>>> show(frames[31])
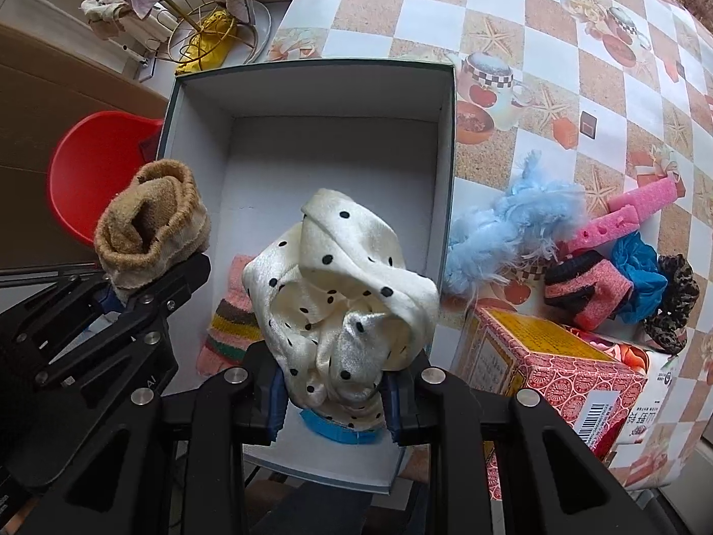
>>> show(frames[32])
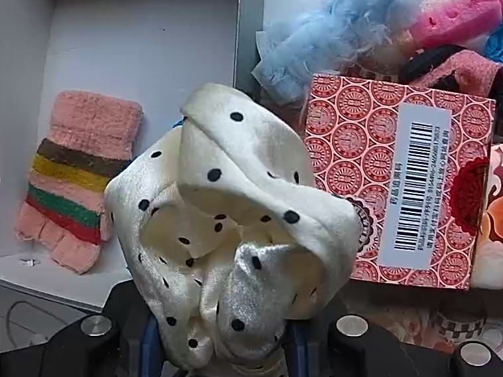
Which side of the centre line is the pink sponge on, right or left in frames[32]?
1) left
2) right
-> 2
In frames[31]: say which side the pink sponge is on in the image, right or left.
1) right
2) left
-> 1
